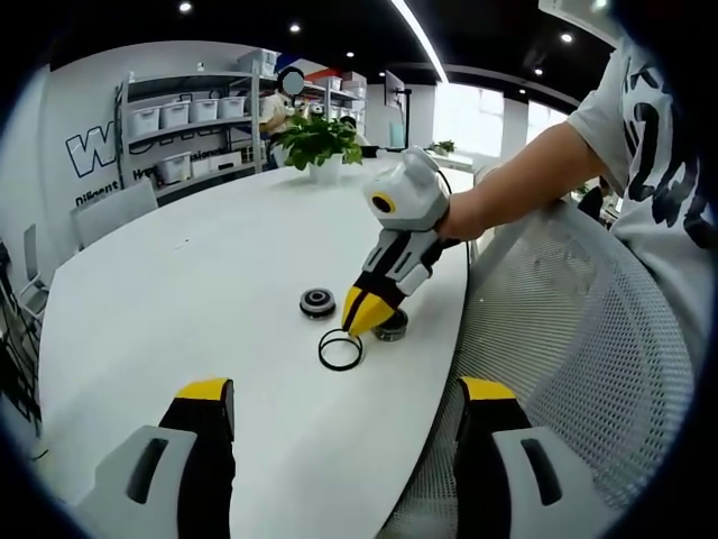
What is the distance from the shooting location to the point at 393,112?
4.16 metres

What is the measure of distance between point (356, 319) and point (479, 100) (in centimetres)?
578.8

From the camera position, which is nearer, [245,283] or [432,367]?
[432,367]

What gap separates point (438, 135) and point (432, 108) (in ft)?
2.20

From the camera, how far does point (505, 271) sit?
0.31 meters

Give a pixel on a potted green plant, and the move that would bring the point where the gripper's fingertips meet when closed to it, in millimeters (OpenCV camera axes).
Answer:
(316, 139), offset (-152, -573, 690)

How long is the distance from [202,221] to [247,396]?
594 mm

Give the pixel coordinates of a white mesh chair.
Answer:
[539,338]

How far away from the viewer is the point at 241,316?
280mm

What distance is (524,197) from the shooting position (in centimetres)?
21.7

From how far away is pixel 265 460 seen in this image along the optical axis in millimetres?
139

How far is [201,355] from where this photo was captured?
0.22 metres

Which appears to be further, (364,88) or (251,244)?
(364,88)

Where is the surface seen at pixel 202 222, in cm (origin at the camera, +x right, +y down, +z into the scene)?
(-44.2, -14.6, 57.5)

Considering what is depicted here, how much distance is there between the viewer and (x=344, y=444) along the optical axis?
0.16 m

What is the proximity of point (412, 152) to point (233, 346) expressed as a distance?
0.28 meters

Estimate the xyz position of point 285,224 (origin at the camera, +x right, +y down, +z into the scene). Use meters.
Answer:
(-0.167, -0.118, 0.543)

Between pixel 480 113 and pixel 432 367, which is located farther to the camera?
pixel 480 113

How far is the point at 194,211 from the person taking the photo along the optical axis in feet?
2.24
